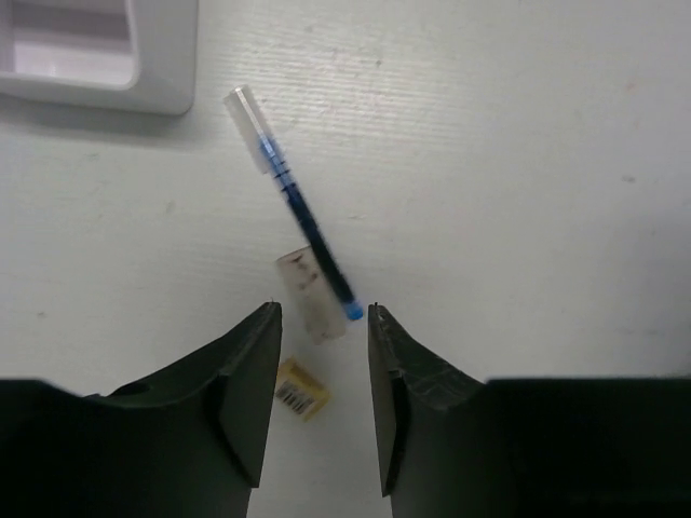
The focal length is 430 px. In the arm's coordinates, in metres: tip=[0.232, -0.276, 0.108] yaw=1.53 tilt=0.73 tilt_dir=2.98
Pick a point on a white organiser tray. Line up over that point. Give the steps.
White organiser tray: pixel (123, 54)
Going straight down, the gripper lands at: (312, 268)
Offset right in the image ≈ -0.097 m
Offset up in the image ≈ 0.112 m
Image right, in the arm's axes = (cos(yaw), sin(yaw)) = (cos(1.53), sin(1.53)) = (0.041, 0.999)
Image up, in the arm's axes = (-sin(yaw), cos(yaw)) = (-0.999, 0.041)
Move = offset right × image right + offset up × image up = -0.097 × (0.041, 0.999) + 0.112 × (-0.999, 0.041) = (-0.116, -0.092) m
Target = tip + move = (0.232, -0.276) + (-0.116, -0.092) = (0.116, -0.368) m
Distance to move = √((-0.116)² + (-0.092)²) = 0.148 m
Lined up before moving (within 0.02 m)? 0.148 ≥ 0.02, so no
